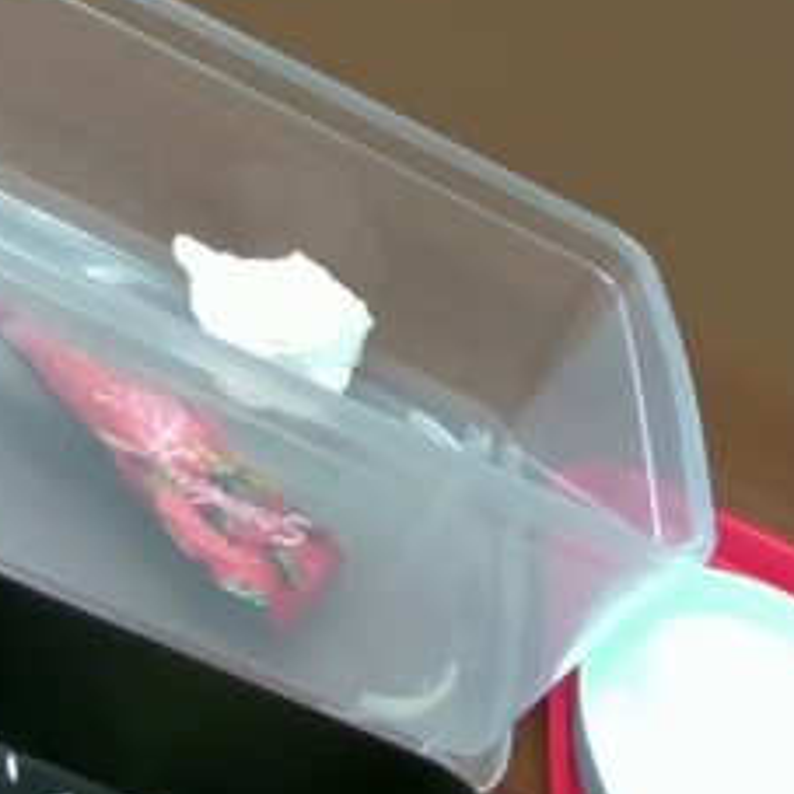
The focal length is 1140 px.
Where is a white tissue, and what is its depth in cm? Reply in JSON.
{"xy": [274, 309], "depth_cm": 37.7}
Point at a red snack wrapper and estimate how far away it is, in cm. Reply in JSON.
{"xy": [250, 540], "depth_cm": 28.2}
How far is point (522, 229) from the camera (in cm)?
41.2
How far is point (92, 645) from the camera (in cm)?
25.1
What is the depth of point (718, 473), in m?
0.534
